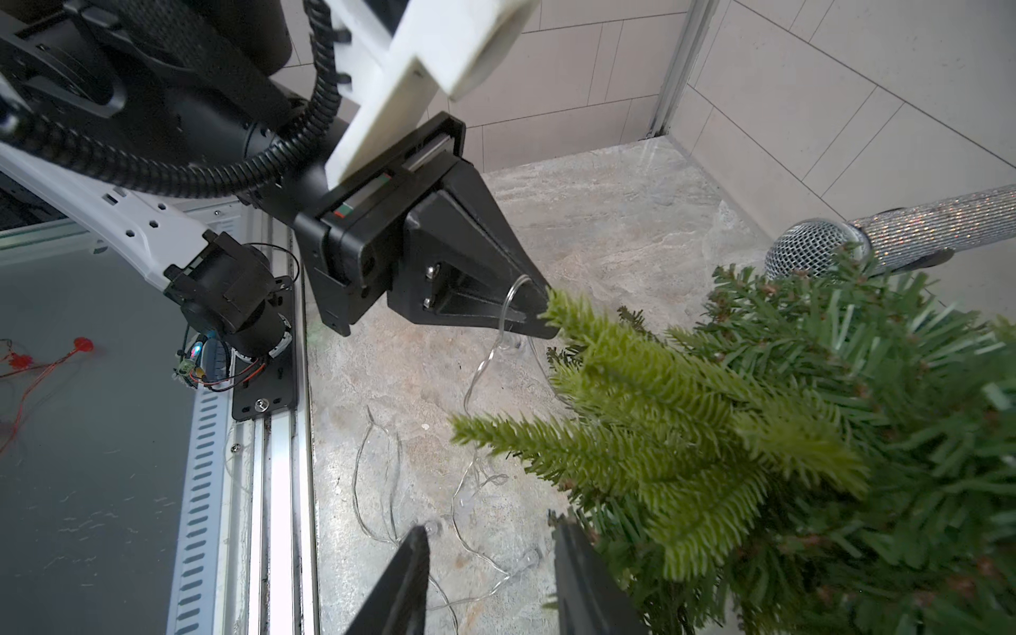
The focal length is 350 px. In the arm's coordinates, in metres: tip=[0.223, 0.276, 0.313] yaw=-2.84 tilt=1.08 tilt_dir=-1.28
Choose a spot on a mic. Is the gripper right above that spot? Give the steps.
Mic: pixel (912, 236)
Spot straight below the gripper: (487, 586)
Offset right in the image ≈ 0.272 m
Offset up in the image ≈ 0.173 m
Image right, in the arm's axes = (cos(yaw), sin(yaw)) = (cos(-2.84), sin(-2.84)) = (-0.955, -0.297)
Image up, in the arm's axes = (-sin(yaw), cos(yaw)) = (0.297, -0.955)
Move = offset right * image right + offset up * image up = 0.272 * (-0.955, -0.297) + 0.173 * (0.297, -0.955) = (-0.208, -0.246) m
Goal = tip + move = (0.223, 0.276) + (-0.208, -0.246) = (0.015, 0.030) m
Length of the move = sqrt((-0.208)^2 + (-0.246)^2) = 0.322 m
Lined up (within 0.02 m)? 0.322 >= 0.02, so no
